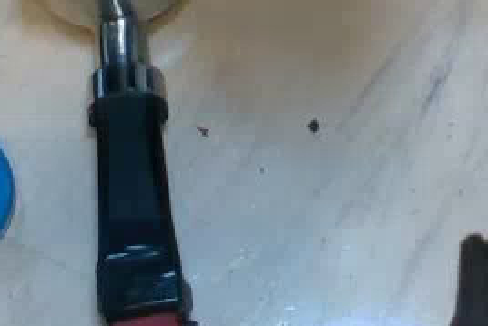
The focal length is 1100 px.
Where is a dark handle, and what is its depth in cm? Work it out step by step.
Location: (141, 268)
Edges: (136, 91), (143, 313)
Size in pixels = √((143 - 136)² + (313 - 91)²) = 222 px
Real size ≈ 7.0 cm
Distance from the camera = focal length × real size / size in pixels = 1100 × 7.0 / 222 = 34.7 cm
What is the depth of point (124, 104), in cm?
34.6
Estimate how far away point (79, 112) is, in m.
0.375
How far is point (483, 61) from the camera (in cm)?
36.6
